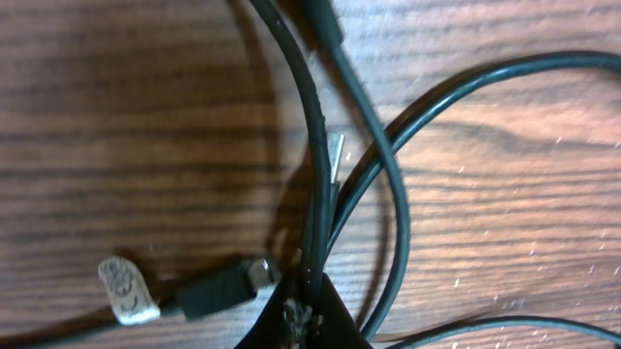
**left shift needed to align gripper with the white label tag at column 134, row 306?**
Yes

